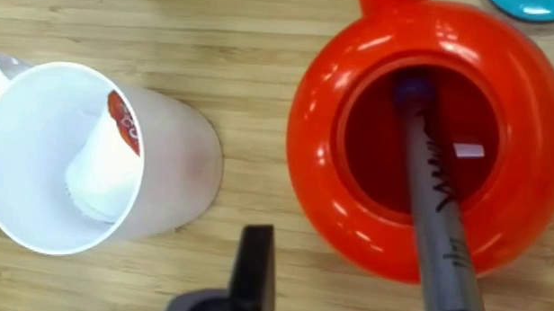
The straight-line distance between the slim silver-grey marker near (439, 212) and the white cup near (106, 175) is 0.154 meters.
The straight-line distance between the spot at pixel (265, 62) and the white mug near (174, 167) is 0.079 meters.
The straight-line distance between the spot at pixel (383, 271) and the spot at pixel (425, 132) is 0.049 meters.
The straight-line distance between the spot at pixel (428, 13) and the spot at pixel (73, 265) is 0.228 meters.
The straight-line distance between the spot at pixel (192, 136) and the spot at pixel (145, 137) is 0.049 meters.
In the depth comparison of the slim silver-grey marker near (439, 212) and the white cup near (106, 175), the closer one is the slim silver-grey marker.
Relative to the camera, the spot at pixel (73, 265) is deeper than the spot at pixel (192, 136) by 0.054 meters.
